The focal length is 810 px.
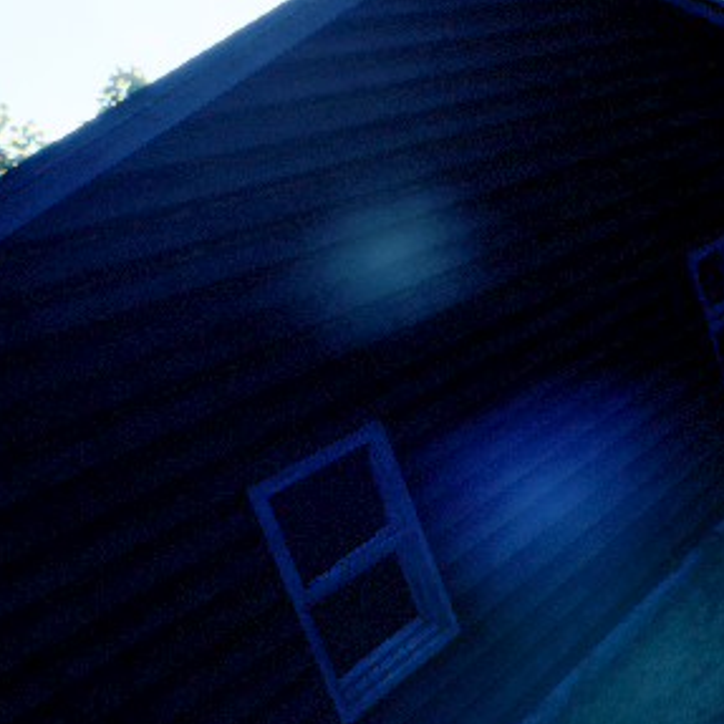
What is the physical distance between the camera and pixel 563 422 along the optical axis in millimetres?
6333

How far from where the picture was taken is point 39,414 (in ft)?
13.9

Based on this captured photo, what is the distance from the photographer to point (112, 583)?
4335mm

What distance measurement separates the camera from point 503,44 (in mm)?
6390

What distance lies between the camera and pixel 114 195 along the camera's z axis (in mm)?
4554

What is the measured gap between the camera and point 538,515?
19.9 feet

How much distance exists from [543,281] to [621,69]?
95.9 inches

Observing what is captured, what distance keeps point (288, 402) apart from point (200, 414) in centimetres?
56

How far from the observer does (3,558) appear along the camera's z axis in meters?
4.08

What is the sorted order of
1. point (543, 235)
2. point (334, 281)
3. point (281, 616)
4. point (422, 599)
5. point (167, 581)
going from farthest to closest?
point (422, 599)
point (543, 235)
point (334, 281)
point (281, 616)
point (167, 581)

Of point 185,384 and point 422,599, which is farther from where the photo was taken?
point 422,599

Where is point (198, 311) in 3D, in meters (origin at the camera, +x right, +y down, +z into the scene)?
(-0.92, -0.29, 4.74)

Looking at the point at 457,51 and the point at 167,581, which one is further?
the point at 457,51

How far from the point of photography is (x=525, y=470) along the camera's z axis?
6047mm

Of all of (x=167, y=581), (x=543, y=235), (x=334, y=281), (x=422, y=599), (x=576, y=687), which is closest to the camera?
(x=167, y=581)

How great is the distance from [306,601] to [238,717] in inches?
28.2

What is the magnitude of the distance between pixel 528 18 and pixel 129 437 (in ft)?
15.4

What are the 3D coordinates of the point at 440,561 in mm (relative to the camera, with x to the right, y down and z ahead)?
(545, 1365, 5508)

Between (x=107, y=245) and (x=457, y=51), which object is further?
(x=457, y=51)

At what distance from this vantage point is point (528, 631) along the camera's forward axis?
19.3 ft

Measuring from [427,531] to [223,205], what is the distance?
2.49m

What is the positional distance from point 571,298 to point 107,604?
4.14 metres

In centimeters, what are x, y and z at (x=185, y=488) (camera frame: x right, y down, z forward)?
(-96, 70, 460)
